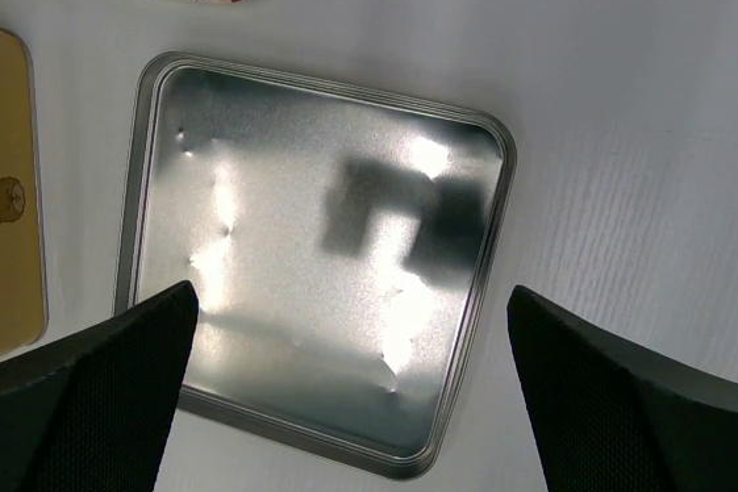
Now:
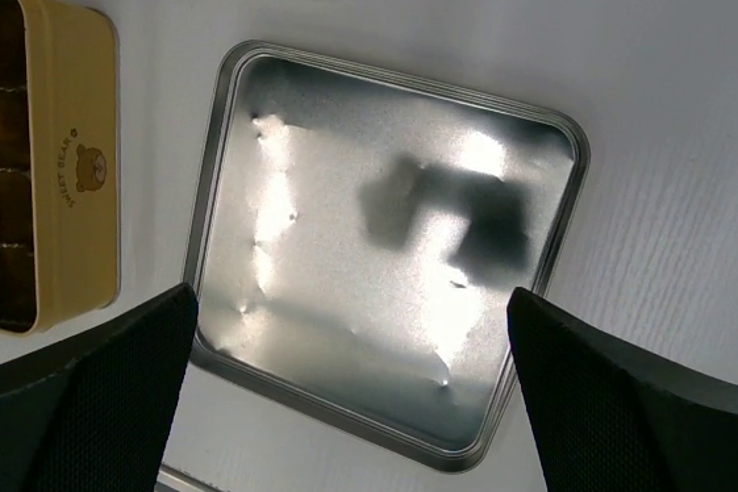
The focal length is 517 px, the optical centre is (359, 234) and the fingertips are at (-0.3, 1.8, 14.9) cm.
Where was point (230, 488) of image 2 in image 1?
out of view
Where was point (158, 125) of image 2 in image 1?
[78, 147]
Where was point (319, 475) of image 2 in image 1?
out of view
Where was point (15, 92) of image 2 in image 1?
out of view
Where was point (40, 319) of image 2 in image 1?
out of view
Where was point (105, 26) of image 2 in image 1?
[16, 47]
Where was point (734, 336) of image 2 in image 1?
[663, 321]
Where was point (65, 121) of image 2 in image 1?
out of view
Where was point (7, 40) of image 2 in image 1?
out of view
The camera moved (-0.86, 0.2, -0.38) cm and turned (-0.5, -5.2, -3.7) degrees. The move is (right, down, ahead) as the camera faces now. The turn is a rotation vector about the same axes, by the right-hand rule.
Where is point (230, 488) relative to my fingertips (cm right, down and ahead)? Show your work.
In image 1: out of view, so can't triangulate
Estimated depth: about 32.0 cm
Right of the camera: about -8.1 cm
Down from the camera: about 15.9 cm
From the fingertips = (right, down, depth) - fingertips = (-8.1, 15.9, 32.0) - (-0.3, 1.8, 14.9) = (-7.8, 14.1, 17.1) cm
Between the fingers? no
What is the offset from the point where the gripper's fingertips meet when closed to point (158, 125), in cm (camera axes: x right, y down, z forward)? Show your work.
In image 1: (78, 147)
Lens distortion: small, but the point shifts too little to triangulate reliably
Estimated depth: about 29.4 cm
Right of the camera = (x - centre x) * depth / focal length = (158 - 359) * 29.4 / 517 = -11.4 cm
Down from the camera = (y - centre y) * depth / focal length = (125 - 234) * 29.4 / 517 = -6.2 cm
From the fingertips = (right, down, depth) - fingertips = (-11.4, -6.2, 29.4) - (-0.3, 1.8, 14.9) = (-11.1, -8.0, 14.5) cm
Between the fingers? no
